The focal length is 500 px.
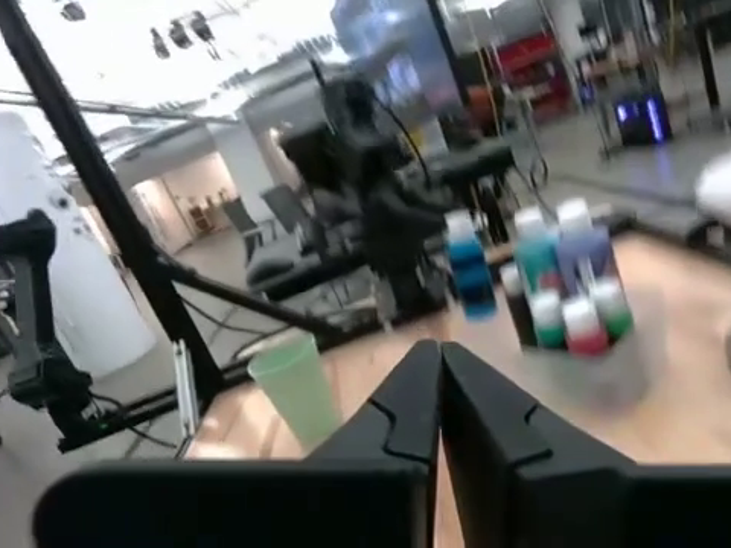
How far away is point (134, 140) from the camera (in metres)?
4.354

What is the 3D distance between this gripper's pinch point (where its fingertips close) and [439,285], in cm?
69.8

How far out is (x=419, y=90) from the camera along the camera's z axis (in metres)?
1.136

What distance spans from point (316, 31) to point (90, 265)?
2.687m

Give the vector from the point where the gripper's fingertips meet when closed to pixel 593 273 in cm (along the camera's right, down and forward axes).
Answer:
(18.8, -2.0, 32.4)

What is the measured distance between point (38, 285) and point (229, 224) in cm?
389.1

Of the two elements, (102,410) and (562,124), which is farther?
(562,124)

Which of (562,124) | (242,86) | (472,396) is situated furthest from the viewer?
(562,124)

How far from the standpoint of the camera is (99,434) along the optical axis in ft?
2.807

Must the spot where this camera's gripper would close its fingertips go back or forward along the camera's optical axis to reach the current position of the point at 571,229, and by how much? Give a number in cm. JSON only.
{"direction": "forward", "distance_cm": 32.9}

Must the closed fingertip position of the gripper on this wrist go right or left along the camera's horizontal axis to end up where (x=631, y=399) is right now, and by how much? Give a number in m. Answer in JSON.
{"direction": "right", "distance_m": 0.213}

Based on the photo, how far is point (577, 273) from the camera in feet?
1.445

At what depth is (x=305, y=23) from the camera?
4311 millimetres

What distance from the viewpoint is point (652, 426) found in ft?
1.260

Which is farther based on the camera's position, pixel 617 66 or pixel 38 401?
pixel 617 66

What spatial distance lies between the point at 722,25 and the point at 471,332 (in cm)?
480.4

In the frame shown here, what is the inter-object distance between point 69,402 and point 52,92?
488mm

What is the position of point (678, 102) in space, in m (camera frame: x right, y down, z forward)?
(2.849, -1.561, 4.309)

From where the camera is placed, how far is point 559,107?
4699mm

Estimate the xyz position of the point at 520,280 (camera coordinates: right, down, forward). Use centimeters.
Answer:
(15.9, 0.7, 50.0)

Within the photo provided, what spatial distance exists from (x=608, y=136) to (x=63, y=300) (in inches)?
193.37

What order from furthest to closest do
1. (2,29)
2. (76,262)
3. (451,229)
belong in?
(76,262) → (2,29) → (451,229)

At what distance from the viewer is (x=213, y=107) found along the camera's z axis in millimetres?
4391

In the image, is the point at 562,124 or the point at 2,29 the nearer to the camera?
the point at 2,29

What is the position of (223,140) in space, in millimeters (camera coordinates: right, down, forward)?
(-1264, -1190, 4487)

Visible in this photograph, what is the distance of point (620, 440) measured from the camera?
38.5 cm

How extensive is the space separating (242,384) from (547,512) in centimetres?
82.4
